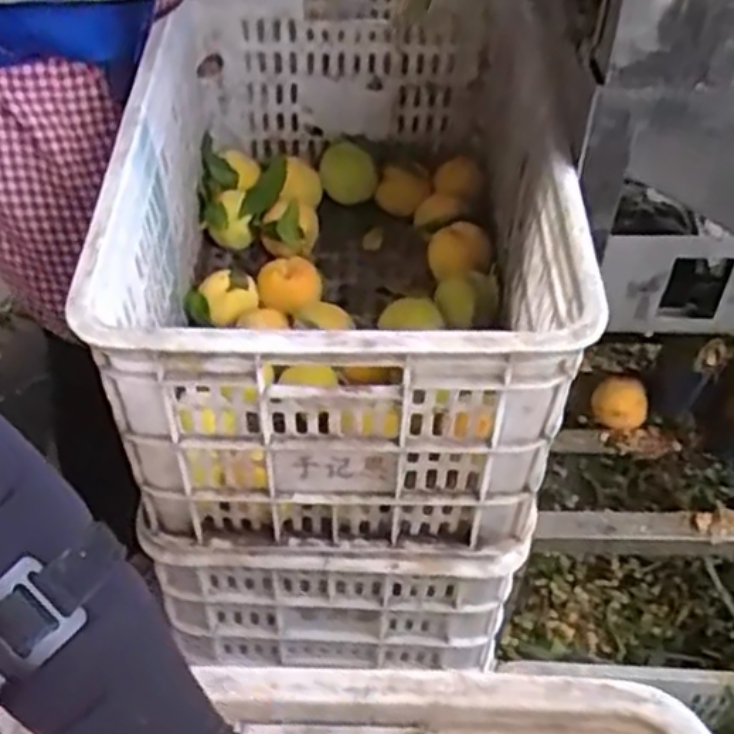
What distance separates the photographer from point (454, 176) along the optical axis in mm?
1074

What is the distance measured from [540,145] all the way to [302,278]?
0.917ft

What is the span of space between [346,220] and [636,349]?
3.224ft

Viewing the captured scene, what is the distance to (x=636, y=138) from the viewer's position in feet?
2.275

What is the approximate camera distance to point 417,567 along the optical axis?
0.804 m

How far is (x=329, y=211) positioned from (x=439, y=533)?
1.399ft

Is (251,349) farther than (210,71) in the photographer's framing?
No

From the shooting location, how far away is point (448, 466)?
2.380 feet

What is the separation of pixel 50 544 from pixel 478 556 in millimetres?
507

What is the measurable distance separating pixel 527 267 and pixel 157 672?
52.4 cm

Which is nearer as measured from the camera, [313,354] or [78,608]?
[78,608]

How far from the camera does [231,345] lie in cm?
58.8

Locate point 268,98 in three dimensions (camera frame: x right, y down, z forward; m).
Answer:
(-0.107, -0.289, 1.007)

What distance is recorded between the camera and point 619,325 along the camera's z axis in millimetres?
903

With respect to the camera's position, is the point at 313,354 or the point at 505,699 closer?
the point at 505,699

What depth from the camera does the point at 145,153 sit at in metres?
0.757

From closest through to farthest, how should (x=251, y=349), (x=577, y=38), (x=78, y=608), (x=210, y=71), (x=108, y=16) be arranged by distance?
1. (x=78, y=608)
2. (x=251, y=349)
3. (x=577, y=38)
4. (x=108, y=16)
5. (x=210, y=71)

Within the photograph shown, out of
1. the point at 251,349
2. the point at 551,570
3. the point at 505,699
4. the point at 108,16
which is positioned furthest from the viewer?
the point at 551,570

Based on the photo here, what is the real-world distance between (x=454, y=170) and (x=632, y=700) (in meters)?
0.740

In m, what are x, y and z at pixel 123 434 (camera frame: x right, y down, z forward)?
(-0.182, 0.050, 0.681)

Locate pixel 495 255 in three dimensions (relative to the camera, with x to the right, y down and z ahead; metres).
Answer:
(0.130, -0.112, 0.948)

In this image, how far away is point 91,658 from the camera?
0.357m

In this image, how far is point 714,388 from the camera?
3.809ft
